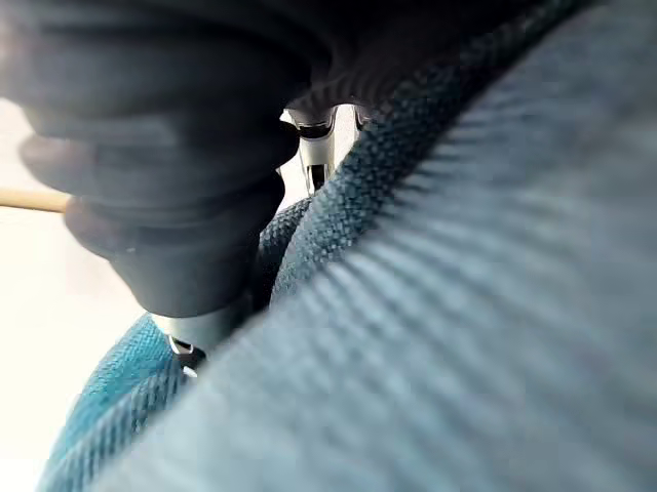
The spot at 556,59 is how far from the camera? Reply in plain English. The depth is 48 millimetres.
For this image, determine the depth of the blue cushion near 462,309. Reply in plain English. I'd estimate 44 millimetres.
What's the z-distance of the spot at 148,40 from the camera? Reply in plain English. The camera is 34 millimetres from the spot at 148,40.
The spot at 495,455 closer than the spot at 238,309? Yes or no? Yes
